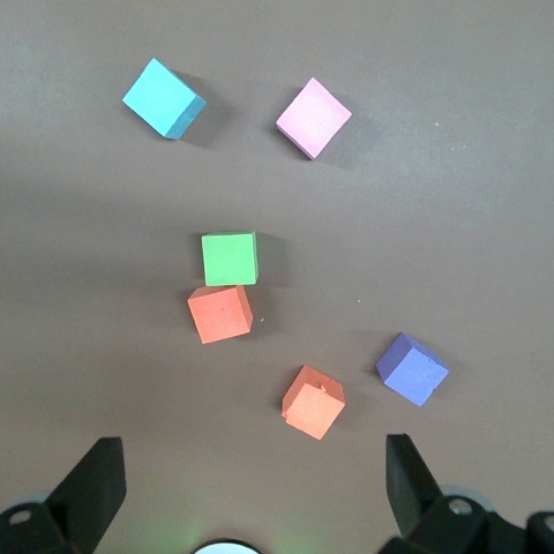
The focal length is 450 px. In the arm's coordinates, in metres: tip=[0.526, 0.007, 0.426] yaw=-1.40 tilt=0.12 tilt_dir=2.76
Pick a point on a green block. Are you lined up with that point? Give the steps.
Green block: pixel (230, 253)
Spot straight below the gripper: (294, 253)
Gap right in the image ≈ -0.072 m
Gap up in the image ≈ 0.009 m
Image right, in the arm's axes = (cos(yaw), sin(yaw)) = (cos(-1.40), sin(-1.40)) = (0.170, -0.985)
Image up, in the arm's axes = (-sin(yaw), cos(yaw)) = (0.985, 0.170)
Move = gap right × image right + gap up × image up = -0.072 × (0.170, -0.985) + 0.009 × (0.985, 0.170) = (-0.003, 0.072) m
Target = tip + move = (0.526, 0.007) + (-0.003, 0.072) = (0.523, 0.079) m
Length of the move = √((-0.003)² + 0.072²) = 0.072 m
Lined up (within 0.02 m)? 0.072 ≥ 0.02, so no
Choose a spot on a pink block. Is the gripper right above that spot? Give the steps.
Pink block: pixel (314, 115)
Spot straight below the gripper: (294, 253)
Gap right in the image ≈ 0.025 m
Gap up in the image ≈ 0.161 m
Image right, in the arm's axes = (cos(yaw), sin(yaw)) = (cos(-1.40), sin(-1.40)) = (0.170, -0.985)
Image up, in the arm's axes = (-sin(yaw), cos(yaw)) = (0.985, 0.170)
Move = gap right × image right + gap up × image up = 0.025 × (0.170, -0.985) + 0.161 × (0.985, 0.170) = (0.163, 0.003) m
Target = tip + move = (0.526, 0.007) + (0.163, 0.003) = (0.689, 0.010) m
Length of the move = √(0.163² + 0.003²) = 0.163 m
Lined up (within 0.02 m)? 0.163 ≥ 0.02, so no
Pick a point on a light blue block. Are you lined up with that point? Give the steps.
Light blue block: pixel (161, 98)
Spot straight below the gripper: (294, 253)
Gap right in the image ≈ -0.143 m
Gap up in the image ≈ 0.182 m
Image right, in the arm's axes = (cos(yaw), sin(yaw)) = (cos(-1.40), sin(-1.40)) = (0.170, -0.985)
Image up, in the arm's axes = (-sin(yaw), cos(yaw)) = (0.985, 0.170)
Move = gap right × image right + gap up × image up = -0.143 × (0.170, -0.985) + 0.182 × (0.985, 0.170) = (0.155, 0.172) m
Target = tip + move = (0.526, 0.007) + (0.155, 0.172) = (0.681, 0.179) m
Length of the move = √(0.155² + 0.172²) = 0.232 m
Lined up (within 0.02 m)? 0.232 ≥ 0.02, so no
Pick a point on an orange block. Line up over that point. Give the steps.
Orange block: pixel (314, 397)
Spot straight below the gripper: (294, 253)
Gap right in the image ≈ 0.027 m
Gap up in the image ≈ -0.174 m
Image right, in the arm's axes = (cos(yaw), sin(yaw)) = (cos(-1.40), sin(-1.40)) = (0.170, -0.985)
Image up, in the arm's axes = (-sin(yaw), cos(yaw)) = (0.985, 0.170)
Move = gap right × image right + gap up × image up = 0.027 × (0.170, -0.985) + (-0.174) × (0.985, 0.170) = (-0.167, -0.056) m
Target = tip + move = (0.526, 0.007) + (-0.167, -0.056) = (0.359, -0.049) m
Length of the move = √((-0.167)² + (-0.056)²) = 0.176 m
Lined up before the move (within 0.02 m)? 0.176 ≥ 0.02, so no
